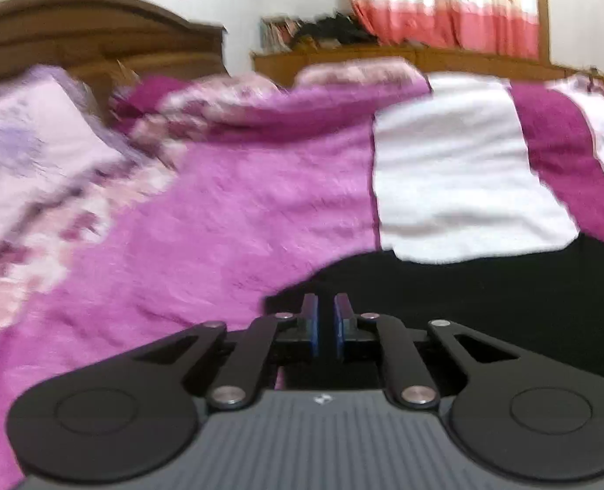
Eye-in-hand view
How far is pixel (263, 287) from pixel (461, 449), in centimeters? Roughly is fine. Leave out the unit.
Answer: 29
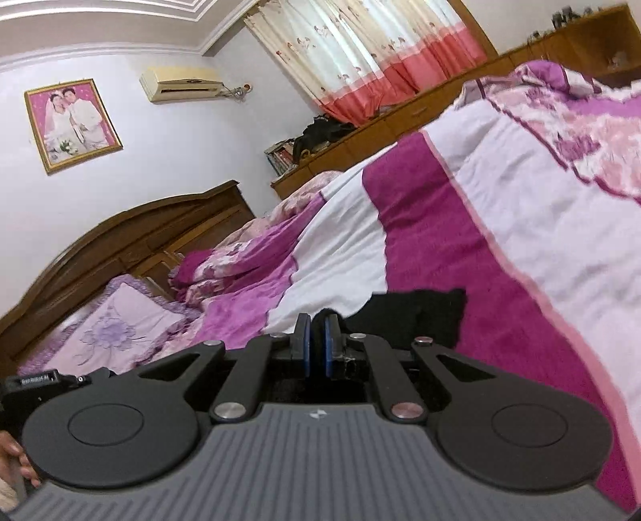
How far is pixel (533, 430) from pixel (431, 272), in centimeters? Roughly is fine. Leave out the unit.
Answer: 43
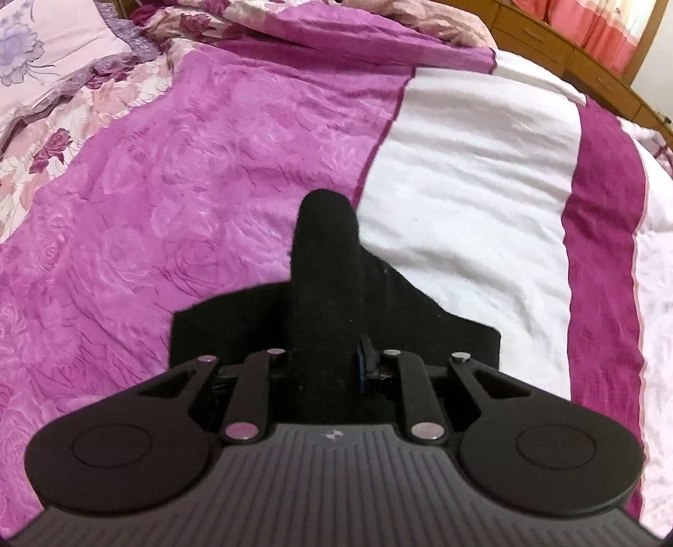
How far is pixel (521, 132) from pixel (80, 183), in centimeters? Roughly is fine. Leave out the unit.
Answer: 62
